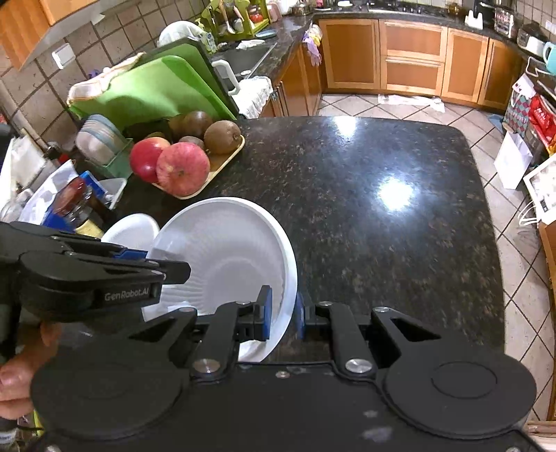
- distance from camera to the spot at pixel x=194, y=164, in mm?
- 333 millimeters
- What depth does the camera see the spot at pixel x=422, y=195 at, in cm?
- 28.5 centimeters
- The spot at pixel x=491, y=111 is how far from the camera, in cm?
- 161.7 centimeters
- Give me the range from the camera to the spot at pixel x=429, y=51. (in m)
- 1.453 meters
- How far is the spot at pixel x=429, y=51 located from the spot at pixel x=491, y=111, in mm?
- 827 millimeters
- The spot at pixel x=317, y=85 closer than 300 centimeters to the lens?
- yes
